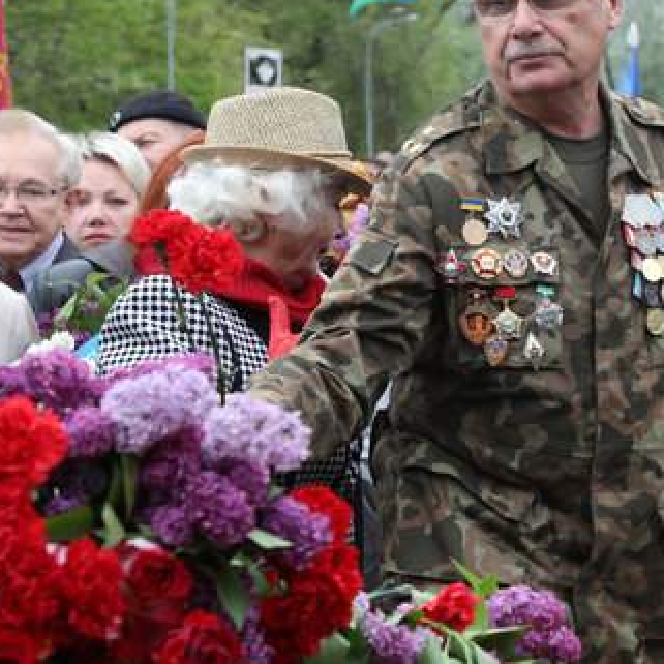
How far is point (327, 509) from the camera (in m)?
2.893
